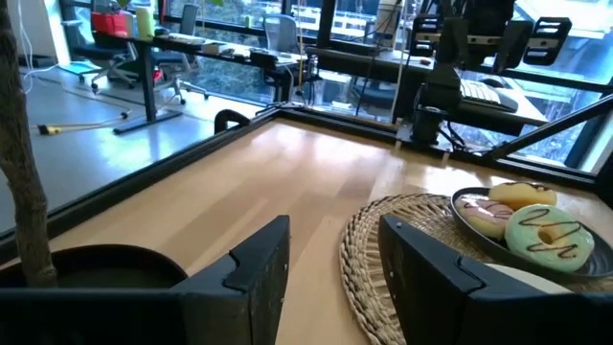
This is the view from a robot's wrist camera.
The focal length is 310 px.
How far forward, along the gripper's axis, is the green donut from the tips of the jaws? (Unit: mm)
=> 222
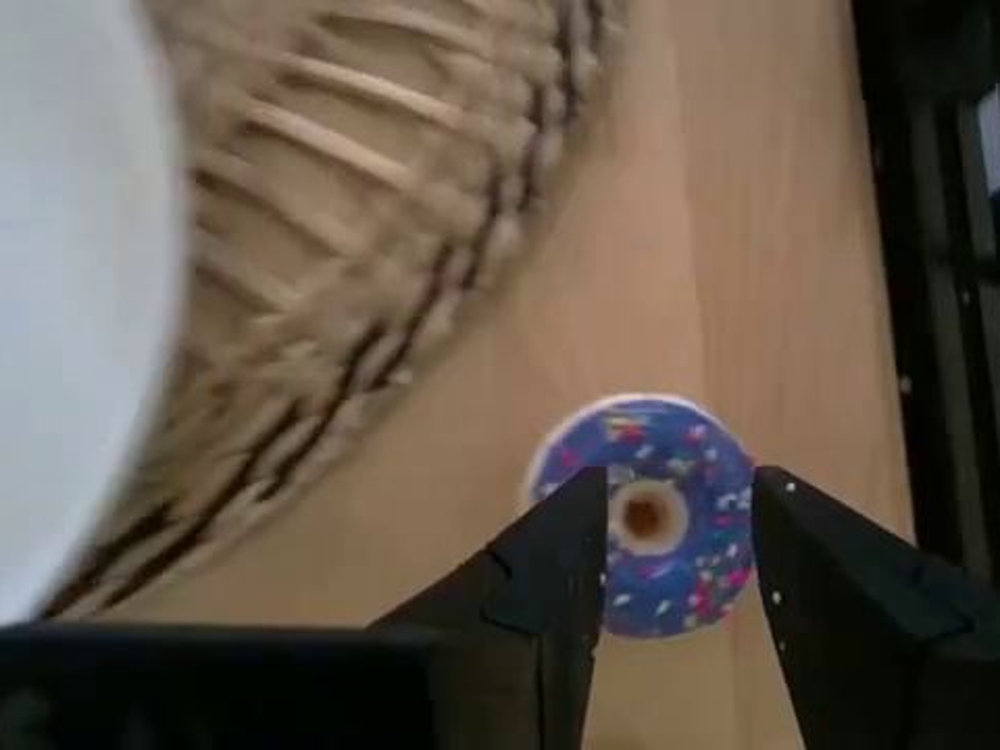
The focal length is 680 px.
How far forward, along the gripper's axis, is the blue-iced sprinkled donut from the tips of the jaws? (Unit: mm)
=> 13
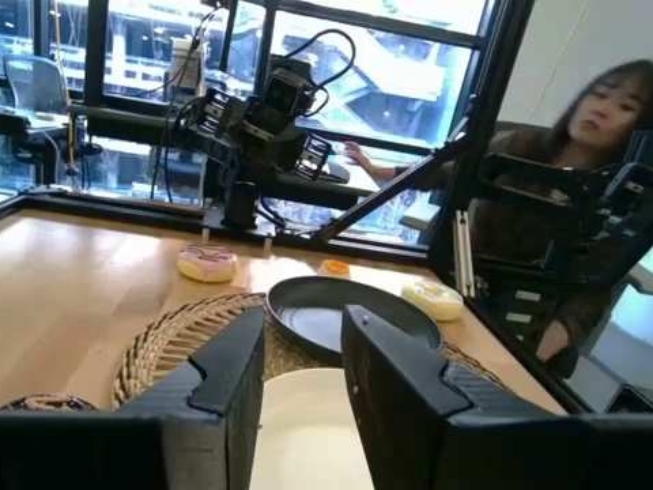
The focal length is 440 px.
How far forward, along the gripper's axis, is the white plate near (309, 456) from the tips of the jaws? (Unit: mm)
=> 147
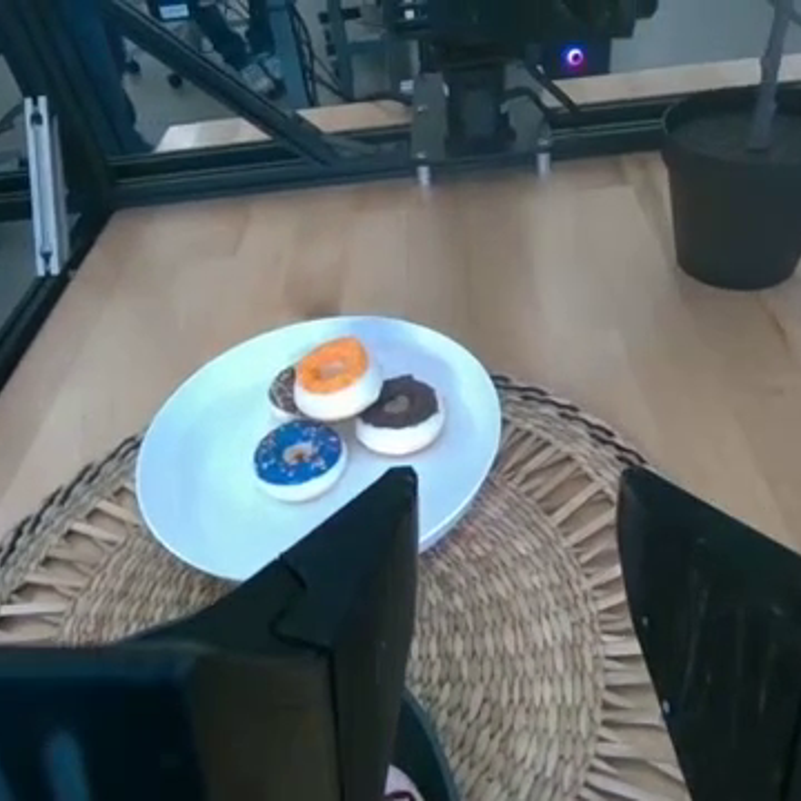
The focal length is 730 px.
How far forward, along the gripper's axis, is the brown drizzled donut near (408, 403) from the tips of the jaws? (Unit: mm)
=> 277
